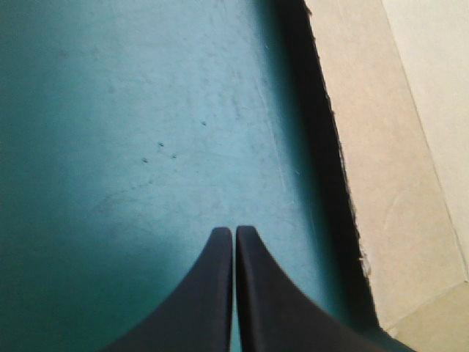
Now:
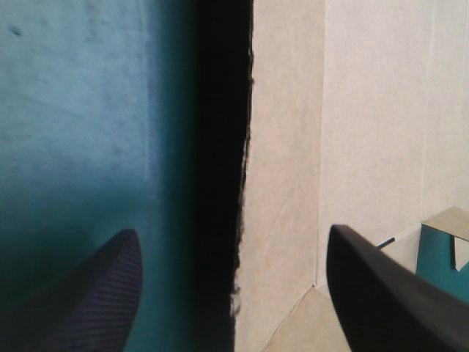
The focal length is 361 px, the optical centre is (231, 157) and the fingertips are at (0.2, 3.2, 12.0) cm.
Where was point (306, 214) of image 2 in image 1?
[430, 211]
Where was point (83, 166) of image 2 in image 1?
[246, 185]
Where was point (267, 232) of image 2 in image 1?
[382, 216]
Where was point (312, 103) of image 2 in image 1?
[405, 121]
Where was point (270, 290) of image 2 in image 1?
[402, 266]
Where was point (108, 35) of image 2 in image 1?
[246, 114]
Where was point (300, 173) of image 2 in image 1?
[407, 174]
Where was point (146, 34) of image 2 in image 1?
[267, 108]
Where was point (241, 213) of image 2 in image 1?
[350, 198]
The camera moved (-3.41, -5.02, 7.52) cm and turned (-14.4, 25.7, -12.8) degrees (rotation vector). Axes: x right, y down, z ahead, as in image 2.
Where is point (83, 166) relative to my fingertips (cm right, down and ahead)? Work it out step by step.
Same point in image 1: (246, 185)
Lens distortion: small
With the camera's turn undone = (246, 185) rotated by (14.4, -25.7, 12.8) degrees = (78, 74)
Parallax in y = 74 − 166 = -92 px
Pixels from centre = 74 − 157 = -83 px
Depth = (focal length × move down − pixels from centre × move ahead) ÷ parallax = (361 × (-5.02) − (-83) × 7.52) ÷ (-92) = (-1812.22 − (-624.16)) ÷ (-92) = -1188.06 ÷ (-92) = 12.9 cm
Right of the camera = (x − centre x) × depth ÷ focal length = (83 − 231) × 12.9 ÷ 361 = -5.3 cm
Down from the camera = (y − centre y) × depth ÷ focal length = (166 − 157) × 12.9 ÷ 361 = 0.3 cm
From the fingertips = (right, down, depth) − fingertips = (-5.3, 0.3, 12.9) − (0.2, 3.2, 12.0) = (-5.5, -2.9, 0.9) cm
Between the fingers? no
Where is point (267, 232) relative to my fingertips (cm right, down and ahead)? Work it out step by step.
Same point in image 1: (382, 216)
Lens distortion: small
With the camera's turn undone = (382, 216) rotated by (14.4, -25.7, 12.8) degrees = (206, 135)
Parallax in y = 135 − 232 = -97 px
Pixels from centre = 135 − 157 = -22 px
Depth = (focal length × move down − pixels from centre × move ahead) ÷ parallax = (361 × (-5.02) − (-22) × 7.52) ÷ (-97) = (-1812.22 − (-165.44)) ÷ (-97) = -1646.78 ÷ (-97) = 17.0 cm
Right of the camera = (x − centre x) × depth ÷ focal length = (267 − 231) × 17.0 ÷ 361 = 1.7 cm
Down from the camera = (y − centre y) × depth ÷ focal length = (232 − 157) × 17.0 ÷ 361 = 3.5 cm
From the fingertips = (right, down, depth) − fingertips = (1.7, 3.5, 17.0) − (0.2, 3.2, 12.0) = (1.5, 0.3, 5.0) cm
Between the fingers? no
